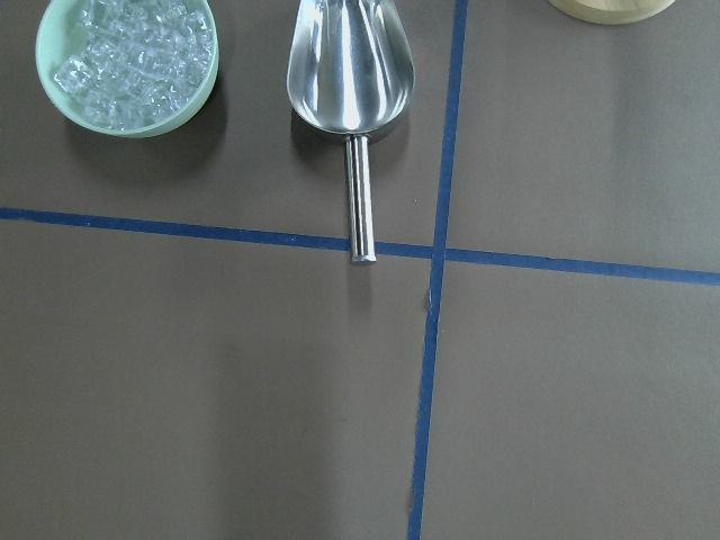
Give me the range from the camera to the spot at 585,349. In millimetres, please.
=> 406 millimetres
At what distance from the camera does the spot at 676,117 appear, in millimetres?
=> 419 millimetres
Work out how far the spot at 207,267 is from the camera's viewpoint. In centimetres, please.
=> 42.0 centimetres
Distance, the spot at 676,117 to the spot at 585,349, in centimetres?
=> 20.2 centimetres
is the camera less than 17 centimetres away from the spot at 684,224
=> nope
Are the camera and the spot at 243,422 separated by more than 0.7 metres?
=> nope
